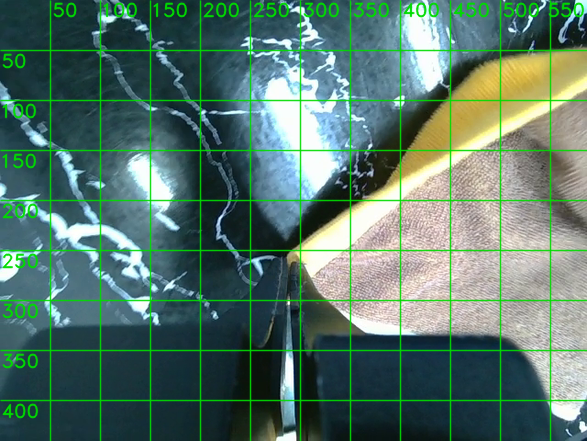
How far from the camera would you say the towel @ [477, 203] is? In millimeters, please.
Roughly 159 millimetres from the viewpoint.

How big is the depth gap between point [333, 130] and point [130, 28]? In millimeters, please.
I'd say 26 millimetres.

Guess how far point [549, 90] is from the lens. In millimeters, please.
118 millimetres or so.

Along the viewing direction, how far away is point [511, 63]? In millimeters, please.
About 129 millimetres.

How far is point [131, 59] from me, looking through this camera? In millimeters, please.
I'd say 116 millimetres.

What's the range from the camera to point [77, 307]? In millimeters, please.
Estimated at 145 millimetres.

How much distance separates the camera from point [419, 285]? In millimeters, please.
Roughly 171 millimetres from the viewpoint.

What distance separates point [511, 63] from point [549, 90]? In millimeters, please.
I'd say 19 millimetres.

